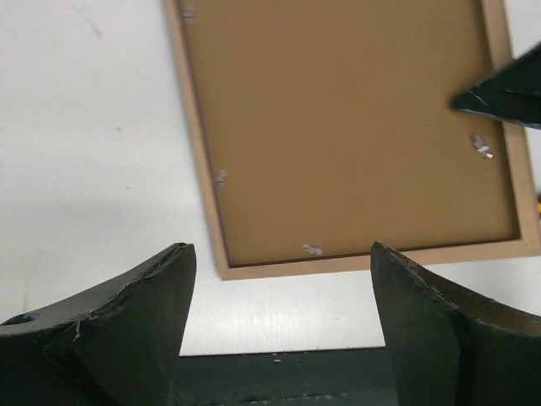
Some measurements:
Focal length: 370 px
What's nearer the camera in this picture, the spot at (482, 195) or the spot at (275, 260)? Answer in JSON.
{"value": "spot at (482, 195)"}
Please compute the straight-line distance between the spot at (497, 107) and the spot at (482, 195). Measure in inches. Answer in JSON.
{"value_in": 3.1}
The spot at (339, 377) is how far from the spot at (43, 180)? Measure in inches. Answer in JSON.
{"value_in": 17.5}
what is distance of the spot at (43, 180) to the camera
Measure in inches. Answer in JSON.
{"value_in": 17.2}
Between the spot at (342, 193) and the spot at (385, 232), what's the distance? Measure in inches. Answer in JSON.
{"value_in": 2.3}
